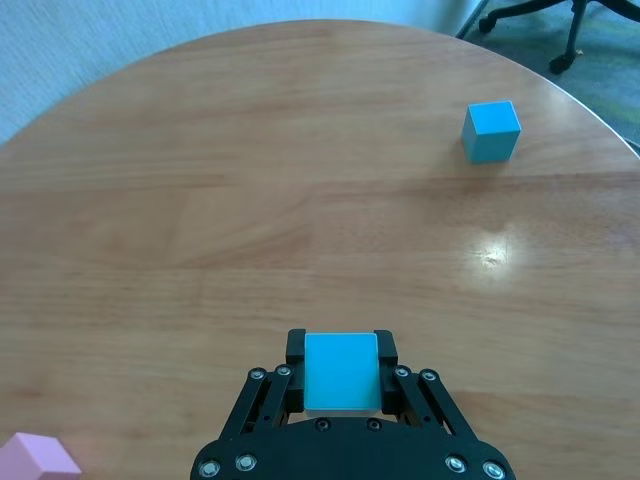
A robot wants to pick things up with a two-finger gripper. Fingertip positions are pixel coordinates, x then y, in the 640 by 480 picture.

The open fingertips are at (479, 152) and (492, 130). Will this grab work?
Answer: No

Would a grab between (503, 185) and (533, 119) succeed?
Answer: No

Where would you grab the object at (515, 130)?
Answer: [[450, 144], [522, 137]]

